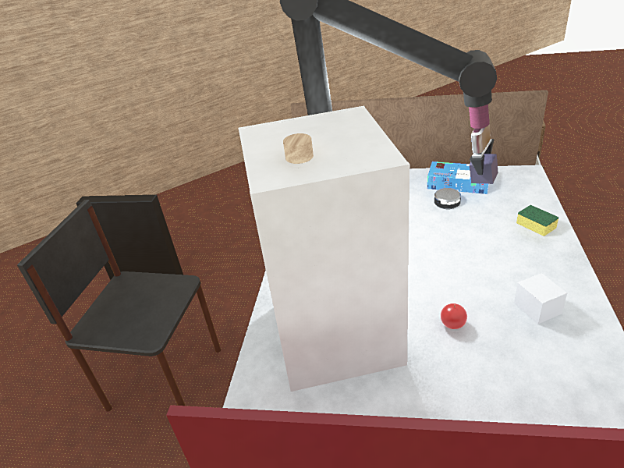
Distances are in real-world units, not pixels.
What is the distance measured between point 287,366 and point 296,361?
0.02 m

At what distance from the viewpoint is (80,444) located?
208.9 centimetres

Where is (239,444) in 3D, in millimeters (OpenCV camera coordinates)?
(-128, 369, 876)

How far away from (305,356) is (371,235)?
0.32 metres

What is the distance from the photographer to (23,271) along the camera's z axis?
1.73 meters

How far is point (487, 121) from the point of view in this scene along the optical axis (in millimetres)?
1197

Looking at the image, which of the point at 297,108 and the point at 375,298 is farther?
the point at 297,108

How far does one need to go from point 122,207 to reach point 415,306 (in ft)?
5.77

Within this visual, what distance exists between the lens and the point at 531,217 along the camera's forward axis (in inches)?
58.04

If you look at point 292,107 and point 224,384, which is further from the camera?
point 224,384

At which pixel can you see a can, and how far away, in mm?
(447,198), 1612 mm

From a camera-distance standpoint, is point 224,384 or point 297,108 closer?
point 297,108

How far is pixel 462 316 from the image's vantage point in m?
1.18

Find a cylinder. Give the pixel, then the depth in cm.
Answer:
(298, 148), 86.3 cm

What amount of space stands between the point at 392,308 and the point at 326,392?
0.25 metres

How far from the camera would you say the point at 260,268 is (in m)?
2.91

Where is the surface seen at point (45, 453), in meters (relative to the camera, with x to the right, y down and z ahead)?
(-1.106, 0.911, 2.070)

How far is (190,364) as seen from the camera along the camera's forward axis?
93.59 inches

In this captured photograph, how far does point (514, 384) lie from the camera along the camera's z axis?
106.8 cm

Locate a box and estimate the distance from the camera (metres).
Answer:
(453, 178), 1.679 metres

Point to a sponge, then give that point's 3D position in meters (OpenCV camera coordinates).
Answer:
[537,220], at (0.660, -0.040, 1.459)
